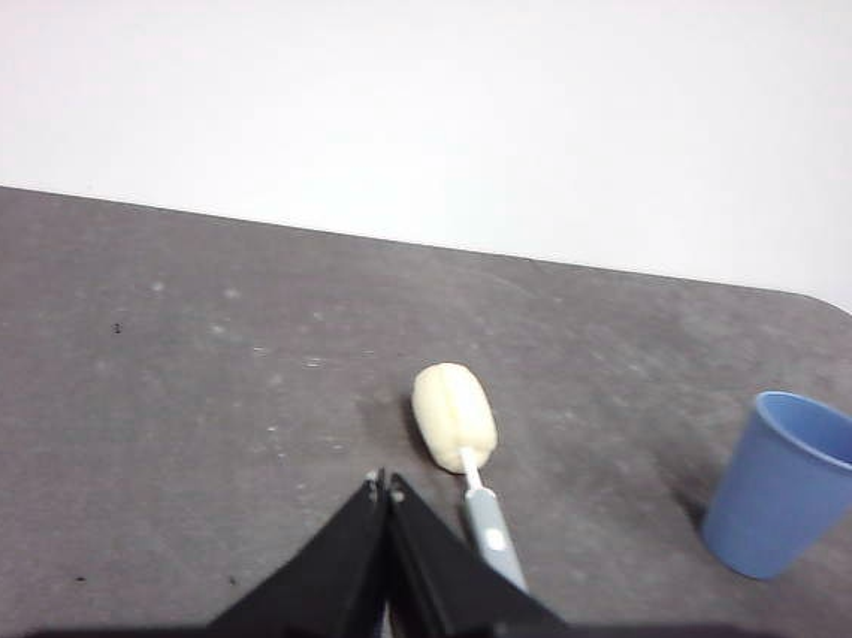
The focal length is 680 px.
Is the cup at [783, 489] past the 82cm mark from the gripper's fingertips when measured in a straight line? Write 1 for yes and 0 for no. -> 0
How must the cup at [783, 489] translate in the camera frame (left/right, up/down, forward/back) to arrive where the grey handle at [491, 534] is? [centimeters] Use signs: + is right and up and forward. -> (-18, -2, -1)
